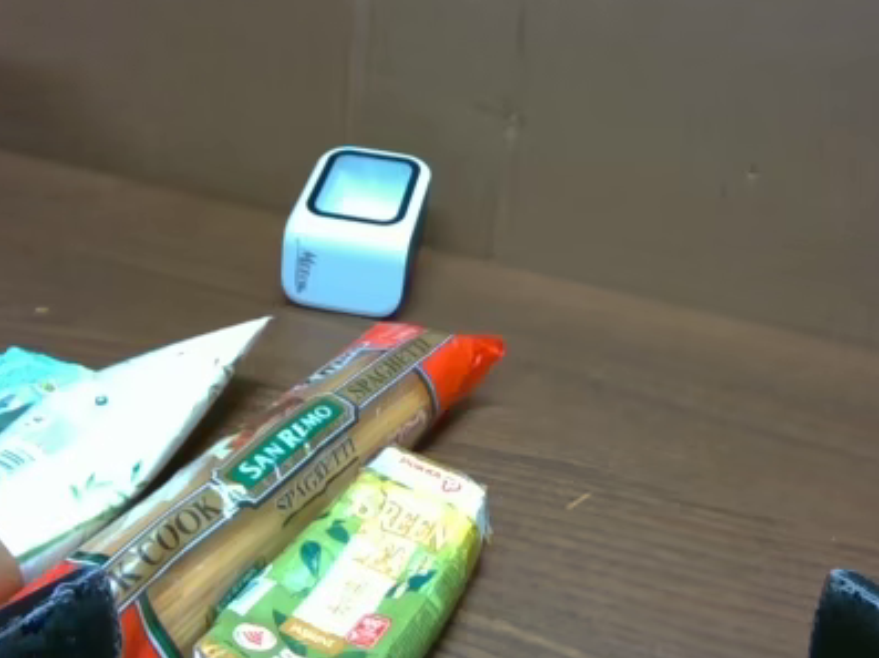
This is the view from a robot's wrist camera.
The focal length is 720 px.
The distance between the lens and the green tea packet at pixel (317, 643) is 25 centimetres.
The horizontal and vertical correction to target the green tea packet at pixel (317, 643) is 5 centimetres to the left and 13 centimetres down.
